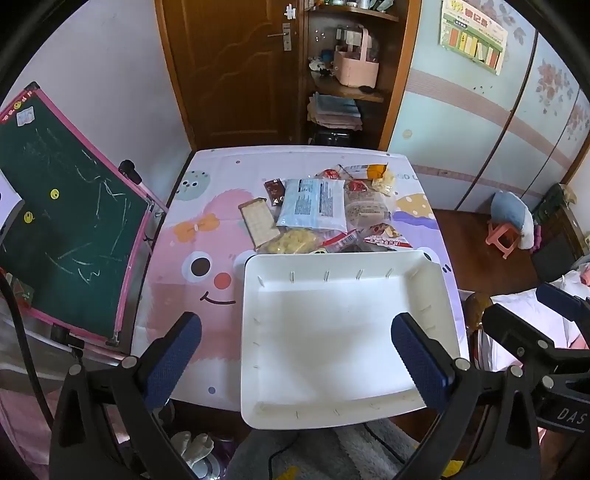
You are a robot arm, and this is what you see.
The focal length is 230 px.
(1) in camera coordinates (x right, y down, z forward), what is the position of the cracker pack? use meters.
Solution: [-0.070, -0.058, 0.462]
